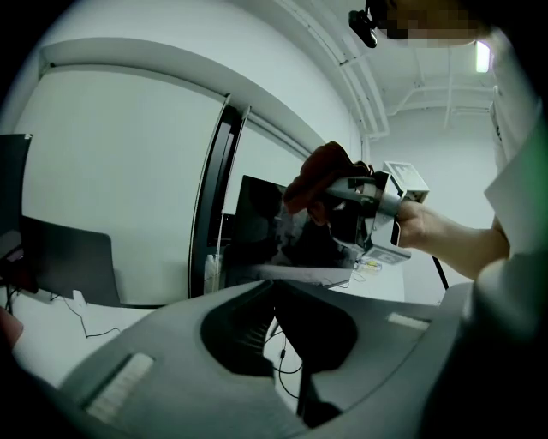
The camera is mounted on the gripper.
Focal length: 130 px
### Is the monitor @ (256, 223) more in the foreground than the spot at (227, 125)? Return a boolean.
True

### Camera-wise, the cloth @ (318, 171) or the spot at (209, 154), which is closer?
The cloth @ (318, 171).

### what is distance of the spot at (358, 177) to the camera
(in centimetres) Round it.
17 cm.

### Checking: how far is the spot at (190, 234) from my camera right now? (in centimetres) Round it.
54 cm.

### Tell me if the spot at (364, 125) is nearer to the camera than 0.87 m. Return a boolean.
False

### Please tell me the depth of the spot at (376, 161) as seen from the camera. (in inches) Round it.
69 in.

